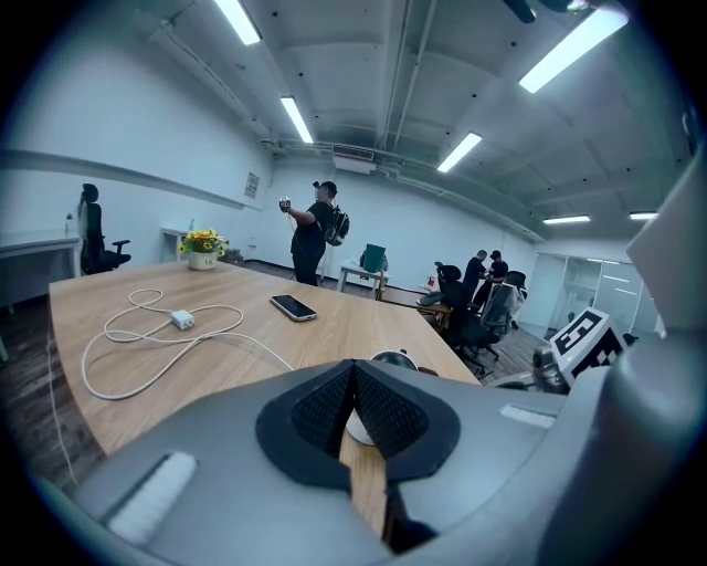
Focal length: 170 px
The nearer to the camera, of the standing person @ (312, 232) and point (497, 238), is the standing person @ (312, 232).
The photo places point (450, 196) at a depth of 3.43 m.
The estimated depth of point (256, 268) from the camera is 3.62 m.
